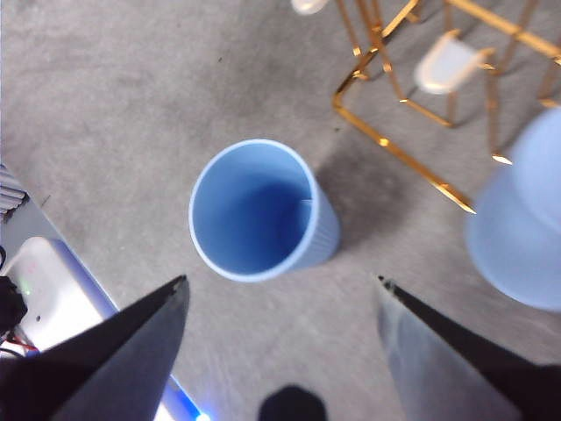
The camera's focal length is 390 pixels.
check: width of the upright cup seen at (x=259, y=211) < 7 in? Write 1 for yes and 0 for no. 1
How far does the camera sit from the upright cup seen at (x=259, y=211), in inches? 11.7 in
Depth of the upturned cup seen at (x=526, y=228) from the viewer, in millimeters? 162 mm
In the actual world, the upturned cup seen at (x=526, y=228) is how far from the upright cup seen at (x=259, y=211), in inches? 7.1 in
